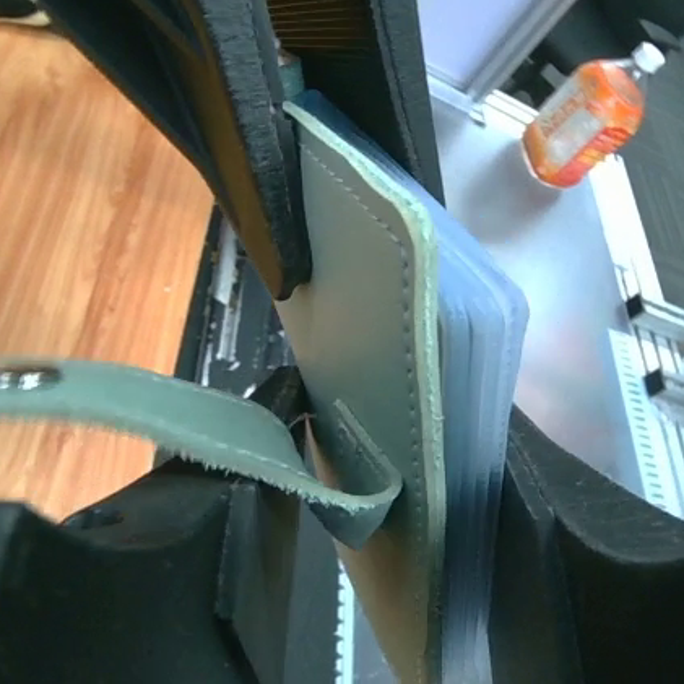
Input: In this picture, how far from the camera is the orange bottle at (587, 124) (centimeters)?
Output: It's about 85.4 cm away.
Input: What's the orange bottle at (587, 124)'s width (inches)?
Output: I'd put it at 4.2 in.
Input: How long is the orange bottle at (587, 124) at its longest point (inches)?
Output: 8.2 in or so.
